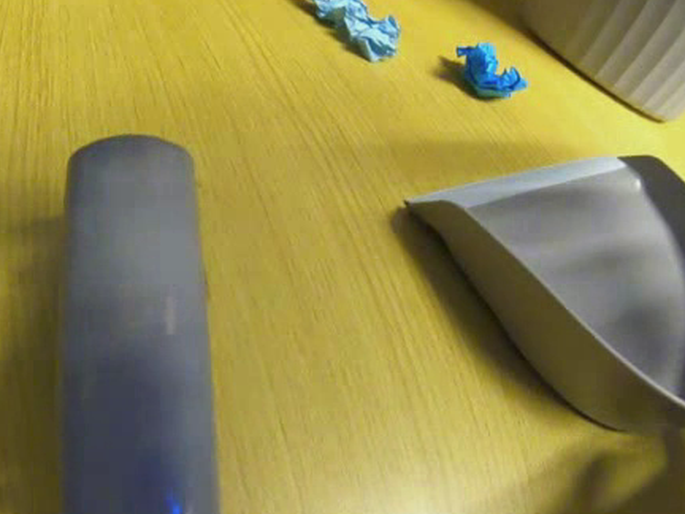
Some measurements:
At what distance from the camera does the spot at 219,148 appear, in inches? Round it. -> 8 in
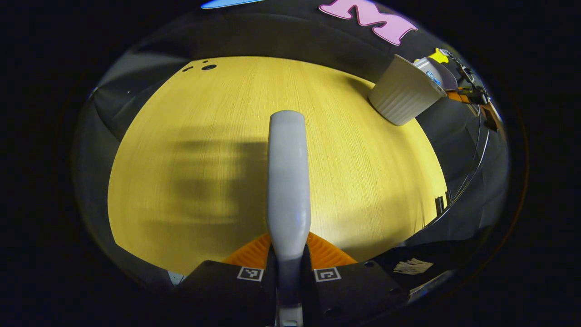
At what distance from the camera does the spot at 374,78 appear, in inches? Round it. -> 14 in
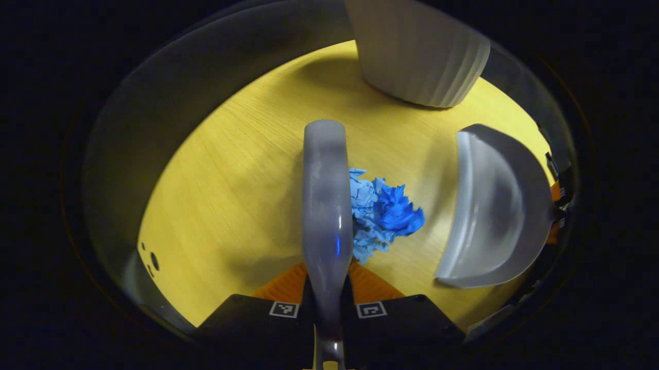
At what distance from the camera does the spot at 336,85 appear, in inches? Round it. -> 8 in
